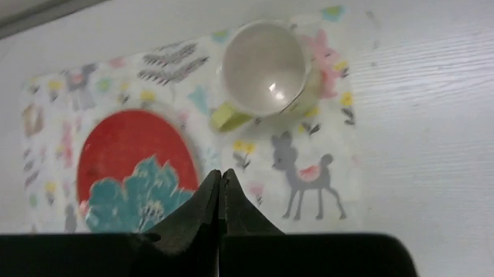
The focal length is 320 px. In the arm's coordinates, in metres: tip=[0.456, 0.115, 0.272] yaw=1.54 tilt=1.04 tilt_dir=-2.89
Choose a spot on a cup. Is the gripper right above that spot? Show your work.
Cup: at (268, 77)
Where the gripper would land: (321, 168)
Gap right in the picture ≈ -0.029 m
Gap up in the picture ≈ 0.086 m
Picture right, in the arm's axes = (cos(yaw), sin(yaw)) = (cos(1.54), sin(1.54)) = (0.031, 1.000)
Picture up, in the arm's axes = (-sin(yaw), cos(yaw)) = (-1.000, 0.031)
Move = gap right * picture right + gap up * picture up = -0.029 * (0.031, 1.000) + 0.086 * (-1.000, 0.031) = (-0.087, -0.026) m
Target = tip + move = (0.456, 0.115) + (-0.087, -0.026) = (0.369, 0.089) m
Distance to move = sqrt((-0.087)^2 + (-0.026)^2) = 0.091 m
Lined up (within 0.02 m)? 0.091 >= 0.02, so no
